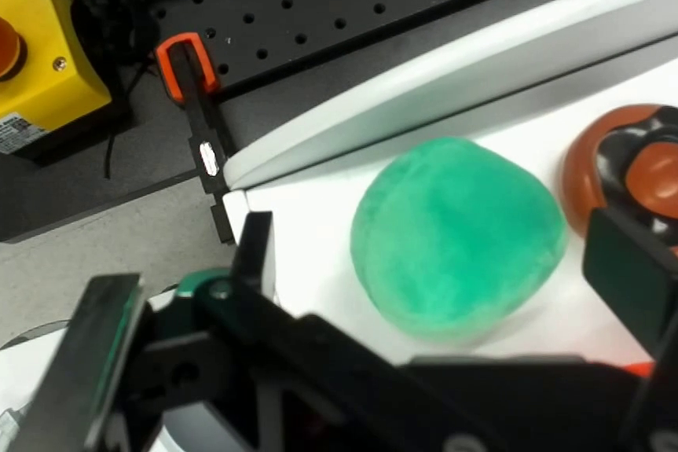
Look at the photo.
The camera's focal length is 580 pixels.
Tell me the width of the green ball in the real world. -> 6.3 cm
Which is more close to camera, the brown toy doughnut or the green ball? -> the green ball
